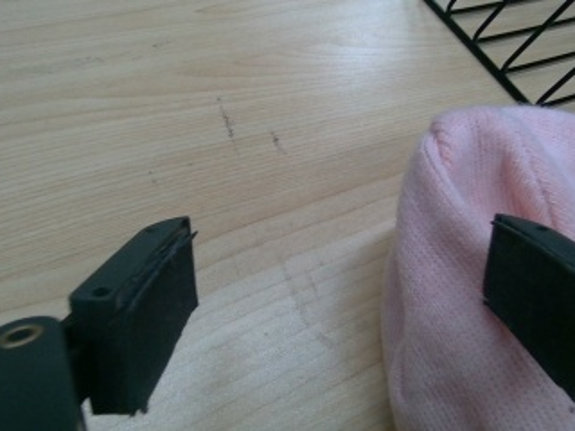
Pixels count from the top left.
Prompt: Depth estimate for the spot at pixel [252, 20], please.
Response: 0.255 metres

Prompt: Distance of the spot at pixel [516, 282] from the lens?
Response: 0.083 metres

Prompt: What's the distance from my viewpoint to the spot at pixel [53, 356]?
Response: 0.057 metres

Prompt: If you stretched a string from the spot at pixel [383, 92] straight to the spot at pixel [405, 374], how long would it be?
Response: 0.170 metres

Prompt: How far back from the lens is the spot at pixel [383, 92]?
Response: 0.227 metres

